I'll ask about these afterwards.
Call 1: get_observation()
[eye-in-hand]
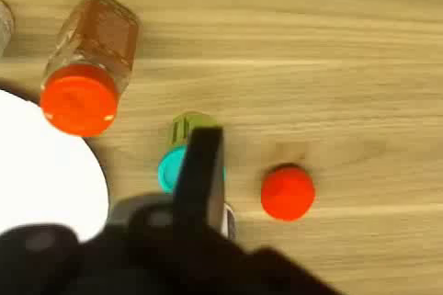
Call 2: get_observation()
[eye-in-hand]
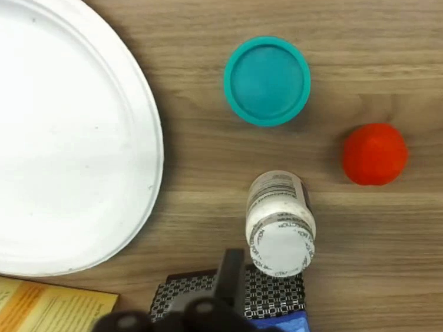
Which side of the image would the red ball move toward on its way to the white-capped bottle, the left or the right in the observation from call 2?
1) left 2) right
1)

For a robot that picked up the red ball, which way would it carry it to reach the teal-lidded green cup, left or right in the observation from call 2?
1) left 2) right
1)

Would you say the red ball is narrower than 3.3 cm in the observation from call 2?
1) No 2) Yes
1)

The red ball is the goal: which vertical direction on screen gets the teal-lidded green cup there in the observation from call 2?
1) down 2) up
1)

